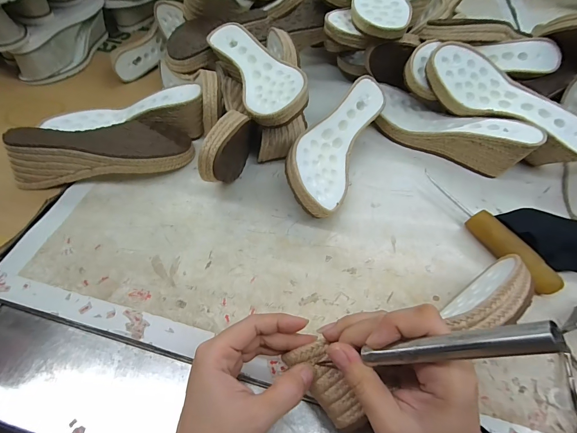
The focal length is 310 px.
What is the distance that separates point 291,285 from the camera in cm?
32.6

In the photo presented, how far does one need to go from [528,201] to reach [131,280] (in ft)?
1.61

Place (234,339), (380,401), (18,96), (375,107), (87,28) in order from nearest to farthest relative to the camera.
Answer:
1. (380,401)
2. (234,339)
3. (375,107)
4. (18,96)
5. (87,28)

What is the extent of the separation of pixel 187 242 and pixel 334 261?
168mm

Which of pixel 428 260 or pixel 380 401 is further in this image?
pixel 428 260

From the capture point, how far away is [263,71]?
42.7 centimetres

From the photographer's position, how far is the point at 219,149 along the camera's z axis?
32.7cm

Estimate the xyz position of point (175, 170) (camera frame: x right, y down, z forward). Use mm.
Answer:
(-154, -62, 421)

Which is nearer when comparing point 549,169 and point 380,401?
point 380,401

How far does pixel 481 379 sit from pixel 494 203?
0.740 feet

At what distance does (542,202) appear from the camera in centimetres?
42.5

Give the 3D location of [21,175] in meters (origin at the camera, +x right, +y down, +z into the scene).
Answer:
(-0.341, -0.051, 0.383)

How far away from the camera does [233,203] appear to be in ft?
1.28

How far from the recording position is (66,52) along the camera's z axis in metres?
0.61

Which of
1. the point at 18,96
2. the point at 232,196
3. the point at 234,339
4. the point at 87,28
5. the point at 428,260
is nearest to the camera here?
the point at 234,339

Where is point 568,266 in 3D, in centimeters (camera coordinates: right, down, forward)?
(29.8, 5.4, 34.9)

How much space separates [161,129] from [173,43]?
0.16 meters

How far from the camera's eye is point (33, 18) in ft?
1.85

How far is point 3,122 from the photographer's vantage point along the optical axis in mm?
494

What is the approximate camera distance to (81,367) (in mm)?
281

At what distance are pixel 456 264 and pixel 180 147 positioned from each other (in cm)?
36.6

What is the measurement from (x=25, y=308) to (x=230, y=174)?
0.829 feet

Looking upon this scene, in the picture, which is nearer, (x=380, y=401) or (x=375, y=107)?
(x=380, y=401)
